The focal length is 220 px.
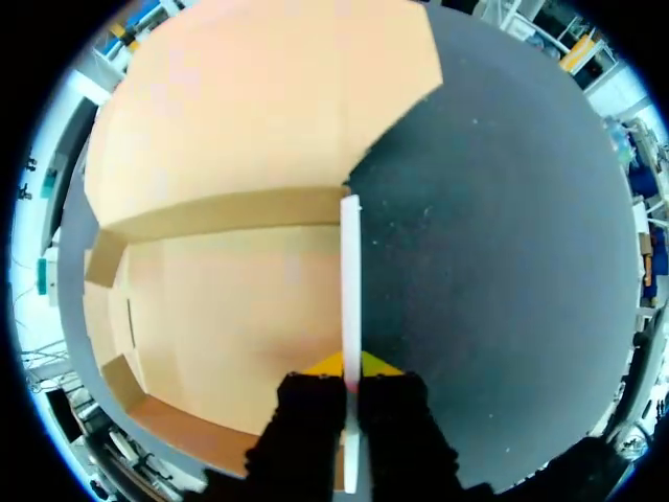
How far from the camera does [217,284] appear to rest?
108 millimetres

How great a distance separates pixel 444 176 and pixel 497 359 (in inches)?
4.64

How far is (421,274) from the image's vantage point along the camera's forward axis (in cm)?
11.1

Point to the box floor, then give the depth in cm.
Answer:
(240, 315), 10.7 cm

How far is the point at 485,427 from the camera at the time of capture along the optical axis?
0.104 meters

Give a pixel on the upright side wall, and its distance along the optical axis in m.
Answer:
[349,271], 0.072 m

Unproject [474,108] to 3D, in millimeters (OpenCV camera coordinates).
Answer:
(96, -123, 114)

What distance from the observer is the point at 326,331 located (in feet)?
0.347

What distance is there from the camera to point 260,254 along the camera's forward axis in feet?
0.351

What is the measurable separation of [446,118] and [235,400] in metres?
0.234

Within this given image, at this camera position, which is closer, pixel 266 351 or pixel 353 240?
pixel 353 240

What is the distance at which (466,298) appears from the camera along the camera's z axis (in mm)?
109

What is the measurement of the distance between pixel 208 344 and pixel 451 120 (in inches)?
8.50

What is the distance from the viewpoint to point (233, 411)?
0.108 m

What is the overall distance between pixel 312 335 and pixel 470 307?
0.088 metres

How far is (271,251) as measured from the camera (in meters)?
0.107

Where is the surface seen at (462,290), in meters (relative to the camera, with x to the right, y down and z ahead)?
(0.062, 0.012, 0.110)

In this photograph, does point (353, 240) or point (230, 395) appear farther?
point (230, 395)

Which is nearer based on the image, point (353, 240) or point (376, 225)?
point (353, 240)
